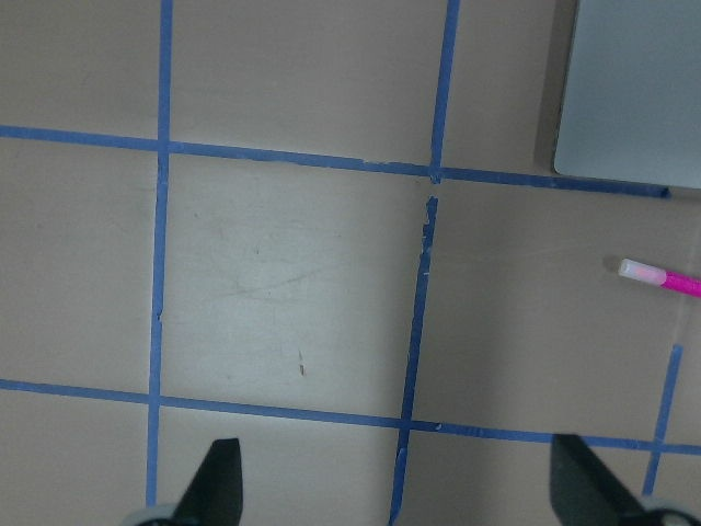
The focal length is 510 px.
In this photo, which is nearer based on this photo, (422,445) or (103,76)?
(103,76)

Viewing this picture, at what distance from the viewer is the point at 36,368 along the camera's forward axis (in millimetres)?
487

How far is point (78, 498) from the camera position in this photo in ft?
1.669

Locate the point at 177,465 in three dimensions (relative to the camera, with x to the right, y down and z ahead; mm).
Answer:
(-173, 197, 501)

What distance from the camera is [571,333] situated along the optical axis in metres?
0.469

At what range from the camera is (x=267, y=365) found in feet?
1.579

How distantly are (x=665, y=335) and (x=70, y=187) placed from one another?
559mm

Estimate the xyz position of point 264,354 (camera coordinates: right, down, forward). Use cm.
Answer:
(-8.4, 8.4, 48.0)

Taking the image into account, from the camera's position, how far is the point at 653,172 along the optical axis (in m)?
0.437

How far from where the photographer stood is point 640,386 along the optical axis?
1.562ft

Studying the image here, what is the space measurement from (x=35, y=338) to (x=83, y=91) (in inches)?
9.22

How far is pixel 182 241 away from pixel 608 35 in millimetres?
406

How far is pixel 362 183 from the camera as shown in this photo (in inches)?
17.75

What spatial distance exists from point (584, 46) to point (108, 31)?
0.402m

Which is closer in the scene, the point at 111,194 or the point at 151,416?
the point at 111,194

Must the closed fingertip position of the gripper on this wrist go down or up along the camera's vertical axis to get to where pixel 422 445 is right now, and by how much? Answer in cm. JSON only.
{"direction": "down", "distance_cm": 11.7}

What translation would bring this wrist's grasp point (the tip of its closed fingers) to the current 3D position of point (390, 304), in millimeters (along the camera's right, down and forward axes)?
(22, -21, 308)

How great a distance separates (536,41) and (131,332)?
0.445 meters

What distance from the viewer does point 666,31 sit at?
41.7cm

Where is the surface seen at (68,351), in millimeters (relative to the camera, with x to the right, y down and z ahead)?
(-272, 82, 483)

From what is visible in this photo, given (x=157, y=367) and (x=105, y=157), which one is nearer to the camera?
(x=105, y=157)

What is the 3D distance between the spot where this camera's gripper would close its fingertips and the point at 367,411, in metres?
0.337

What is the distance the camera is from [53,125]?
449 millimetres

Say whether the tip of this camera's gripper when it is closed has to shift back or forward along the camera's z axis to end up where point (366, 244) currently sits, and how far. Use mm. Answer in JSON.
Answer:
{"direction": "forward", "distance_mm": 300}
